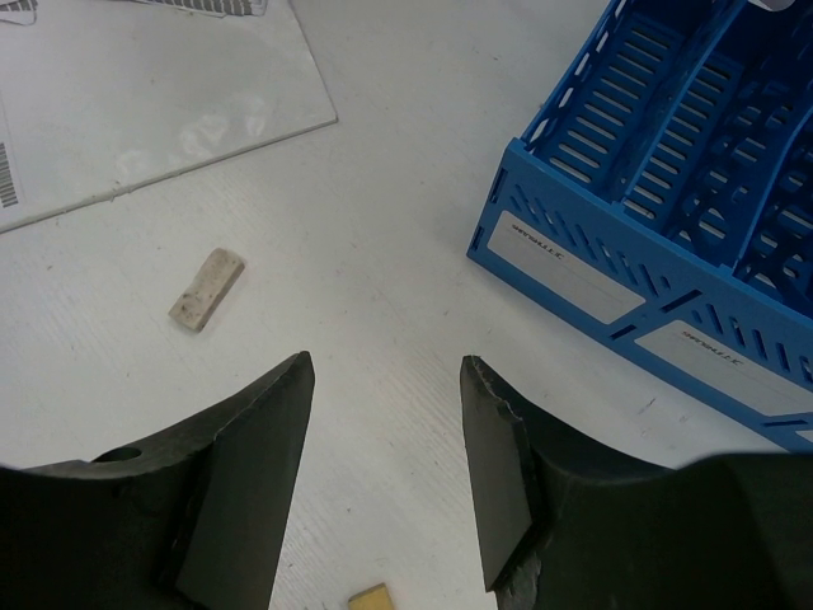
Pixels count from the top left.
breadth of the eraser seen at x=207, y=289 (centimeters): 2.3
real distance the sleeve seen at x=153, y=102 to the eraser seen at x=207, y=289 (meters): 0.159
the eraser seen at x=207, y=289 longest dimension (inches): 2.2
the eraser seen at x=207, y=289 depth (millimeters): 317
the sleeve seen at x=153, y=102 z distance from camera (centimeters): 36.3
